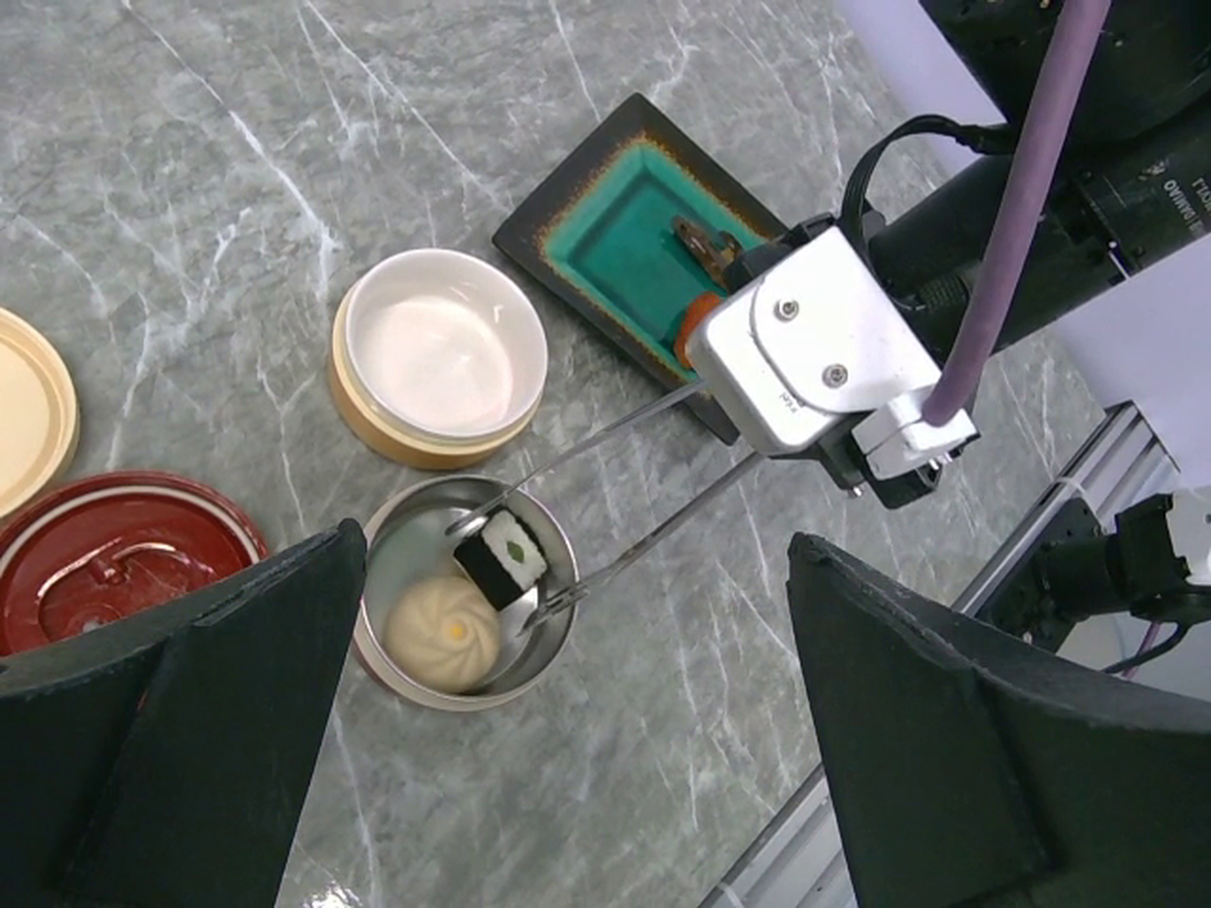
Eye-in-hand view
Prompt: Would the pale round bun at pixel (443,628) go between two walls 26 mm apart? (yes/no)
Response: No.

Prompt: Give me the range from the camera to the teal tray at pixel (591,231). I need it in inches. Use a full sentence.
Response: The teal tray at pixel (591,231) has a depth from the camera of 20.2 in.

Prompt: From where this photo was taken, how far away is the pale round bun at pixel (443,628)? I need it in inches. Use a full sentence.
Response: The range from the camera to the pale round bun at pixel (443,628) is 13.9 in.

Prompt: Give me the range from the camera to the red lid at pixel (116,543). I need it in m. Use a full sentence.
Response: The camera is separated from the red lid at pixel (116,543) by 0.338 m.

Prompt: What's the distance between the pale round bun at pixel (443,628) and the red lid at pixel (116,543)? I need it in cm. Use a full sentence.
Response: From the pale round bun at pixel (443,628) to the red lid at pixel (116,543) it is 15.5 cm.

